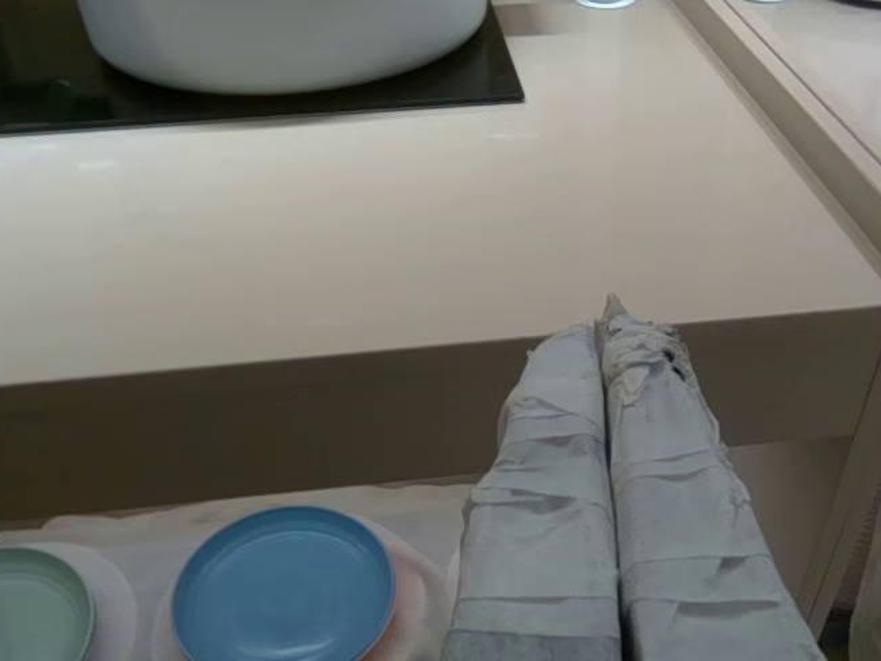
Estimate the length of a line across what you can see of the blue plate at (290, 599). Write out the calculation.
Physical span ≈ 19.1 cm
Edge pixels: (173, 599), (393, 599)
Span in the image = 393 - 173 = 220 px
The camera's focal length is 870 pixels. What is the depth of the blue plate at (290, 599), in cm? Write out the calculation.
Depth = focal length × physical span / span in the image = 870 × 19.1 / 220 = 75.5 cm
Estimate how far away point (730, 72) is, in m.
0.650
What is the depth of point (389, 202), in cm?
50.6
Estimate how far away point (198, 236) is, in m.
0.479
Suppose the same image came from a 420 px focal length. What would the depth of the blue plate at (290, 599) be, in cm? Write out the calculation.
Depth = focal length × physical span / span in the image = 420 × 19.1 / 220 = 36.5 cm
